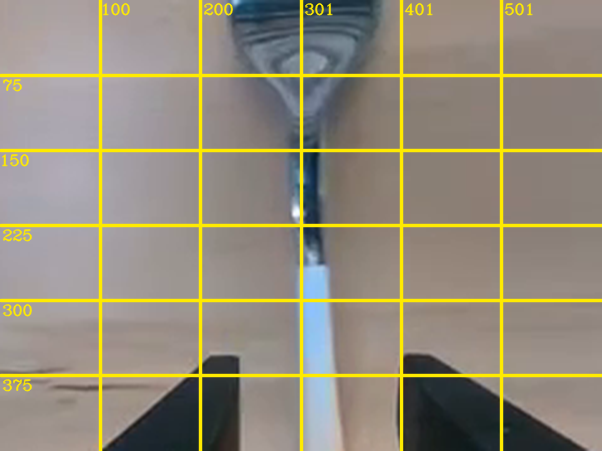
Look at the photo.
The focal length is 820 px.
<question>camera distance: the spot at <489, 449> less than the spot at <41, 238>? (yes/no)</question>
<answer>yes</answer>
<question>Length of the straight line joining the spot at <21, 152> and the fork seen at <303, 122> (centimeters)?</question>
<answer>5.4 cm</answer>
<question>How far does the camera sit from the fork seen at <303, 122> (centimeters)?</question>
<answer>14.4 cm</answer>
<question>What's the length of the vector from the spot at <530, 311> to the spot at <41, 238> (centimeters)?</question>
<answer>9.3 cm</answer>
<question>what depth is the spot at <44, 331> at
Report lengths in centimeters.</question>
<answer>16.2 cm</answer>
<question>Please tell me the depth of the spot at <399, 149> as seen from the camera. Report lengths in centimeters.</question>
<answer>14.3 cm</answer>
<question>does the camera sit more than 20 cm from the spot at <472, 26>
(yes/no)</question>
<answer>no</answer>
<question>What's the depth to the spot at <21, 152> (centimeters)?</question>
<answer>15.2 cm</answer>
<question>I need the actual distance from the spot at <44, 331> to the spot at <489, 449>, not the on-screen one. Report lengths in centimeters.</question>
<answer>10.9 cm</answer>
